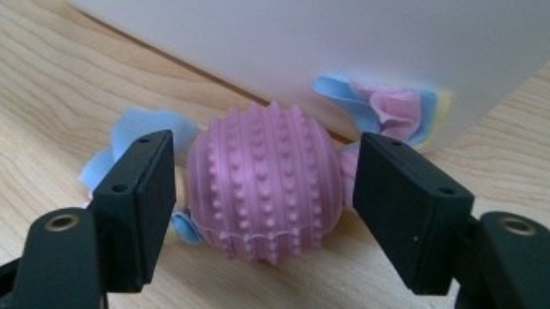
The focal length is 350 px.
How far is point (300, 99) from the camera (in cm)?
15.0
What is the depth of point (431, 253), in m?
0.073
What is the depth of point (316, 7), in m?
0.107
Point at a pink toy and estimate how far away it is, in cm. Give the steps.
Position in the image: (264, 178)
Edge pixels: (188, 183), (342, 183)
Span in pixels = 342 - 188 = 154 px
True span ≈ 4.3 cm
Depth = focal length · true span / span in pixels = 350 · 4.3 / 154 = 9.8 cm
